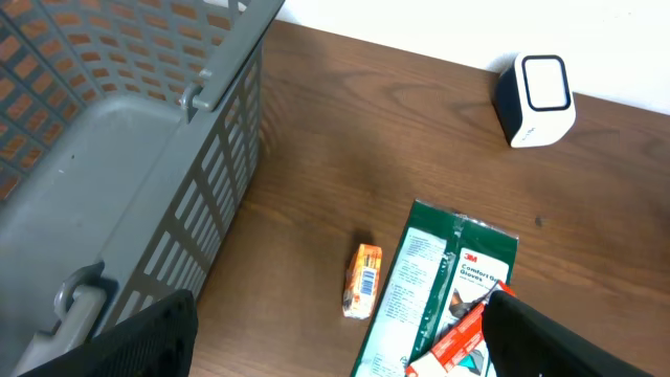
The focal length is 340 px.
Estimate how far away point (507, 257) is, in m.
0.422
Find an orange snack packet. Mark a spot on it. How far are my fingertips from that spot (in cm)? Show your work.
Where the fingertips would meet: at (333, 309), depth ≈ 9.5 cm
Orange snack packet: at (361, 284), depth ≈ 36.2 cm
Forward = object depth - fingertip depth = 36.2 - 9.5 = 26.7 cm
Right of the fingertips ≈ 2.7 cm
Down from the fingertips ≈ 6.8 cm
Distance = sqrt(forward^2 + right^2 + down^2) = sqrt(26.7^2 + 2.7^2 + 6.8^2) = 27.7 cm
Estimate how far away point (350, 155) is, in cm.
48.8
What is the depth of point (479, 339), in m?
0.373
